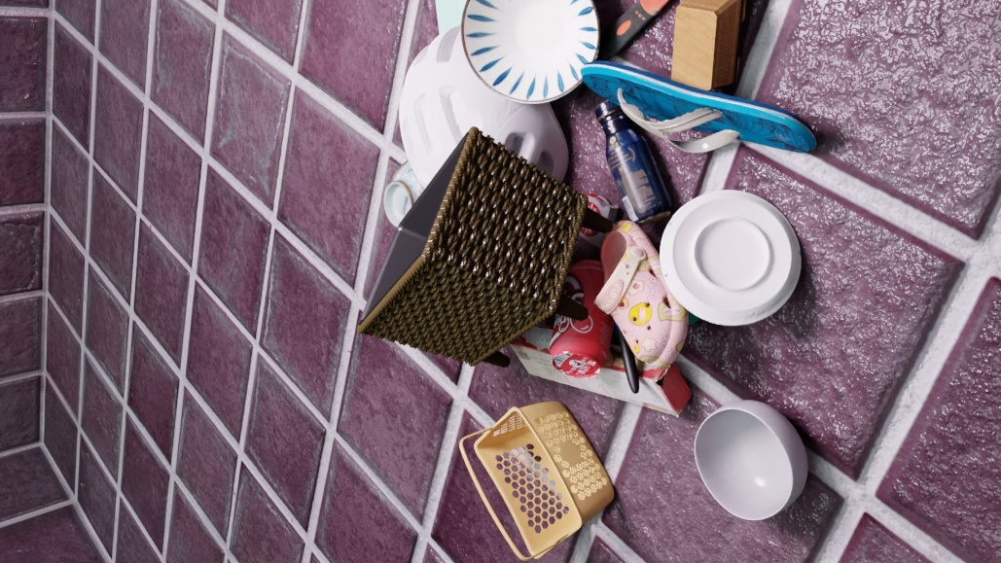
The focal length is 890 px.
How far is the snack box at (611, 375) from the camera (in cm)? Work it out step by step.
Edges: (510, 344), (691, 397)
Real size ≈ 25.1 cm
Apparent size = √((691 − 510)² + (397 − 344)²) = 189 px
Distance from the camera = focal length × real size ÷ apparent size = 890 × 25.1 ÷ 189 = 118.2 cm
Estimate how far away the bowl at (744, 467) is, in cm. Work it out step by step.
Edges: (751, 400), (751, 520)
Real size ≈ 14.0 cm
Apparent size = 520 − 400 = 120 px
Distance from the camera = focal length × real size ÷ apparent size = 890 × 14.0 ÷ 120 = 103.8 cm
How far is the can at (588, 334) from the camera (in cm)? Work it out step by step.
Edges: (597, 260), (574, 377)
Real size ≈ 15.3 cm
Apparent size = √((597 − 574)² + (377 − 260)²) = 119 px
Distance from the camera = focal length × real size ÷ apparent size = 890 × 15.3 ÷ 119 = 114.4 cm
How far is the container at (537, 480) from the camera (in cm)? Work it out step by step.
Edges: (502, 416), (573, 533)
Real size ≈ 18.9 cm
Apparent size = √((573 − 502)² + (533 − 416)²) = 137 px
Distance from the camera = focal length × real size ÷ apparent size = 890 × 18.9 ÷ 137 = 122.8 cm
